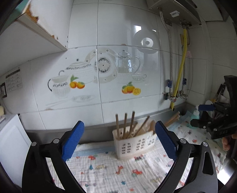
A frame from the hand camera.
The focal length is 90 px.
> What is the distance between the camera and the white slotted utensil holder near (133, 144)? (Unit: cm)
31.4
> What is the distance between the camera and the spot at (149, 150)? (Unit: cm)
37.4
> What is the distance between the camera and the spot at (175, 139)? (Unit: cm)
6.9
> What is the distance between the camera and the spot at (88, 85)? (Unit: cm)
36.5
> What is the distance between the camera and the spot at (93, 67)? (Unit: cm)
35.0
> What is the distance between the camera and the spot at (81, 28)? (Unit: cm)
28.2
